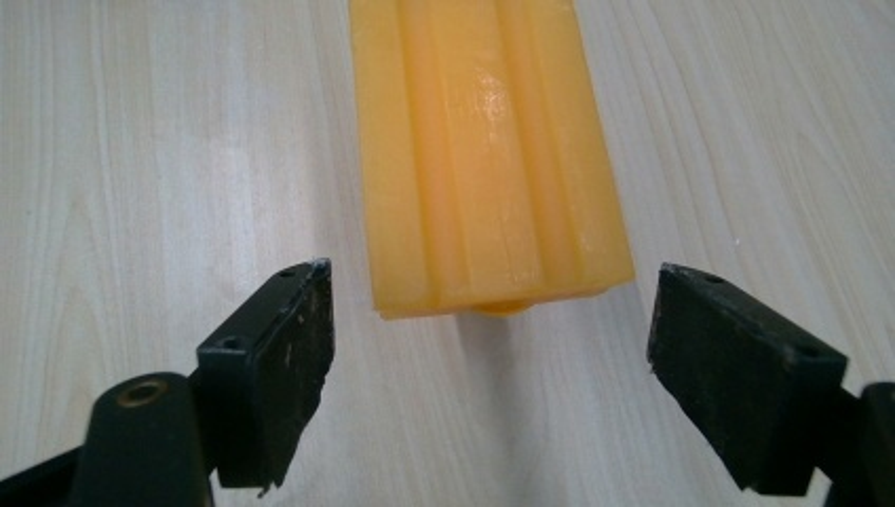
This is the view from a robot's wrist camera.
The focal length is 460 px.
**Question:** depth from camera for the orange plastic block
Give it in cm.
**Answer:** 12.7 centimetres

